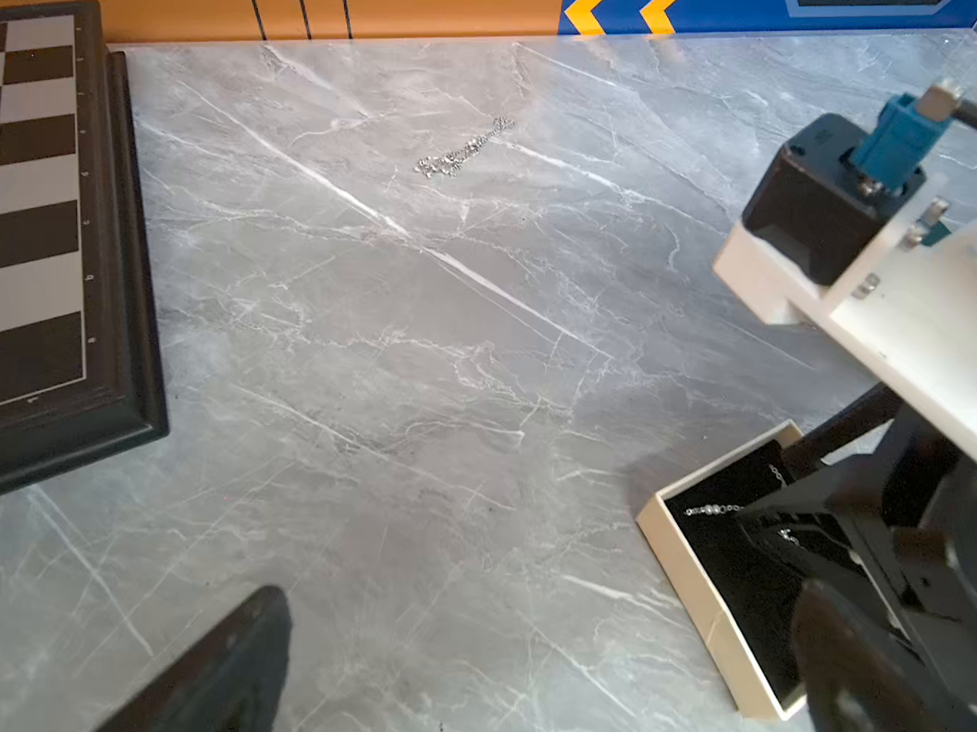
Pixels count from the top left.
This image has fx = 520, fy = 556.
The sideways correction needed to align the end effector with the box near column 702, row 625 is 6.7 centimeters to the right.
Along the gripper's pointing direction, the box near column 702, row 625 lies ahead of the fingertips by 7.9 centimeters.
